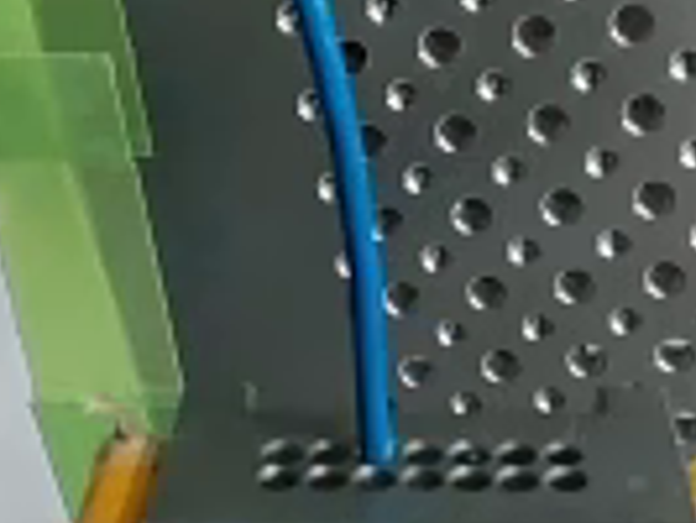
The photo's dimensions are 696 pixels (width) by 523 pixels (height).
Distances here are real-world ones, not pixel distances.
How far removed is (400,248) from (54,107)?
0.271 ft

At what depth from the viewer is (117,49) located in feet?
1.118

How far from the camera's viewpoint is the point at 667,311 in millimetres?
345

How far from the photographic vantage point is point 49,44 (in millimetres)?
344

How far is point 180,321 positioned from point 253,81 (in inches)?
2.64

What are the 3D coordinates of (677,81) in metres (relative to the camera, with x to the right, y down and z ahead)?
(0.067, -0.037, 0.318)

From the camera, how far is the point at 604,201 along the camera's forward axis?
1.097 feet

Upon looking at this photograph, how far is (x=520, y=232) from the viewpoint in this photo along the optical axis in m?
0.342

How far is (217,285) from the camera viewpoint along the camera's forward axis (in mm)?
367

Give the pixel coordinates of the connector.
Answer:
(416, 515)

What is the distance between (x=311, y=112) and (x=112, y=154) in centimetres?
4.7

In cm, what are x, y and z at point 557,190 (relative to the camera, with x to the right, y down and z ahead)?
(4.5, -1.5, 33.8)

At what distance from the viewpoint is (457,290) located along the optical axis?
13.91 inches

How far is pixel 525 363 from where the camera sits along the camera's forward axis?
1.179 feet
